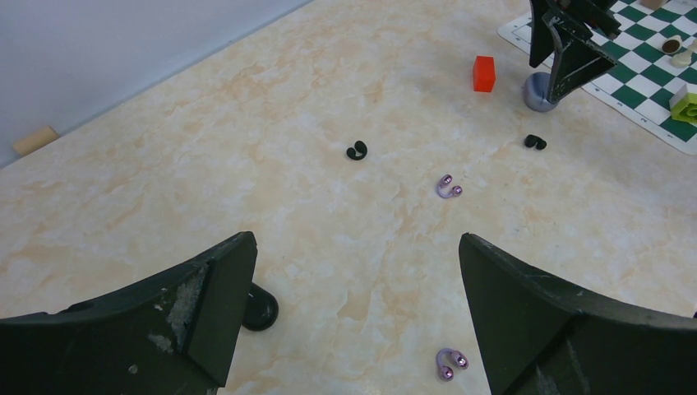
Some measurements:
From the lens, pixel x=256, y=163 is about 46.5 centimetres away.
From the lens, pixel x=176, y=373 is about 8.6 centimetres away.
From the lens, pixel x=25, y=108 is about 47.9 centimetres away.
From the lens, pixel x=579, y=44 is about 38.0 centimetres away.
